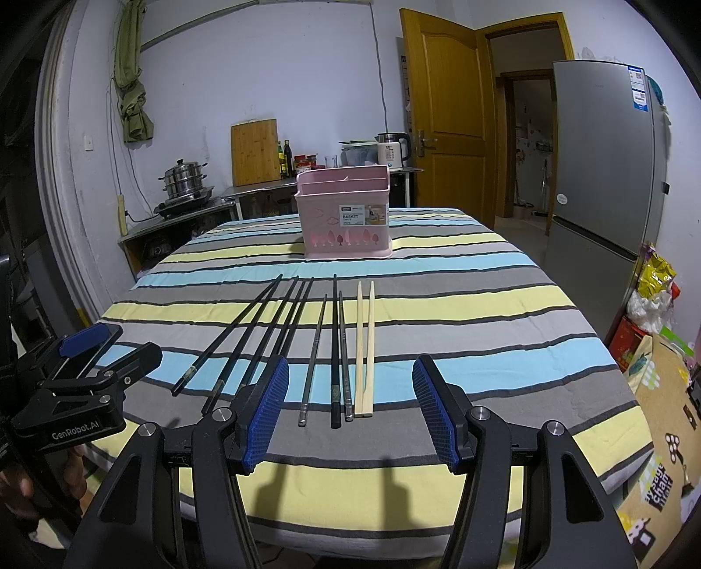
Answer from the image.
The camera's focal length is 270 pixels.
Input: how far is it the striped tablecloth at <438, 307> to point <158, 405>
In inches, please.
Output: 12.2 in
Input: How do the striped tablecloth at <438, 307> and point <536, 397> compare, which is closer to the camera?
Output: point <536, 397>
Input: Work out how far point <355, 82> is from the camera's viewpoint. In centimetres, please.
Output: 149.3 cm
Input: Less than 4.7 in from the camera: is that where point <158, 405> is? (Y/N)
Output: N
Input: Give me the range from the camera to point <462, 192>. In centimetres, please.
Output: 178.5 cm
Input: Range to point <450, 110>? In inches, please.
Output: 56.9 in
